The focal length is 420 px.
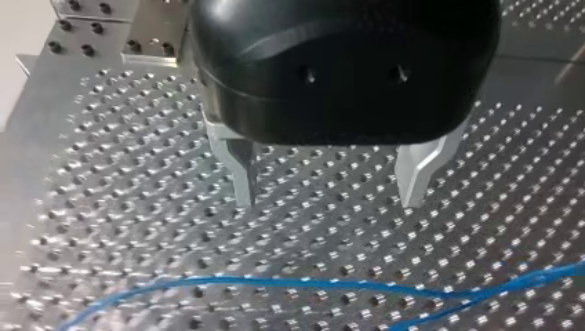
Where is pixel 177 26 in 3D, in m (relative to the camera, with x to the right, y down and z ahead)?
(-0.116, -0.147, 0.407)

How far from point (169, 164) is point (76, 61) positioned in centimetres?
14.3

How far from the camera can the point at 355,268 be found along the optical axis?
0.300 metres

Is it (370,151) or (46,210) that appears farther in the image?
(370,151)

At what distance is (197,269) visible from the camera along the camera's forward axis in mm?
290

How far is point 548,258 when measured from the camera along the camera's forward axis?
316 mm

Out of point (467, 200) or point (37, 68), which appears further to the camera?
point (37, 68)

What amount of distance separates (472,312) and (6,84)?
43.9 centimetres

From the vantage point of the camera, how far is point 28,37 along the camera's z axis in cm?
42.0

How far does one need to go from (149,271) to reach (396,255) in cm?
17.5

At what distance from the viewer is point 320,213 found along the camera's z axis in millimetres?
320

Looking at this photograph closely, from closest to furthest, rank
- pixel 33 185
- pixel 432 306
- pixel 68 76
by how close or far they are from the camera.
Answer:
pixel 432 306, pixel 33 185, pixel 68 76

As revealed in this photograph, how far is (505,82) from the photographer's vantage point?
411 millimetres

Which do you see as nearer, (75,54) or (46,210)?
(46,210)

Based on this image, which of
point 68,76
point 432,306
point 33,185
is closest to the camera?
point 432,306

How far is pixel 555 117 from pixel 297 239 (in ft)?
0.900

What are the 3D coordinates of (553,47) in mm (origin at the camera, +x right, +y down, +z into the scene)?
(272, -139, 445)

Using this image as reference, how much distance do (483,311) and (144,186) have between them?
10.29 inches

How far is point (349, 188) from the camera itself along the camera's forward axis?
33.3cm

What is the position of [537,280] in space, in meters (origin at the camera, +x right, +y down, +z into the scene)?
(0.174, 0.074, 0.305)

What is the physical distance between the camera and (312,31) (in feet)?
0.229

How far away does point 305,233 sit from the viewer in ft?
1.018

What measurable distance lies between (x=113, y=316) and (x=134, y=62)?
227 mm
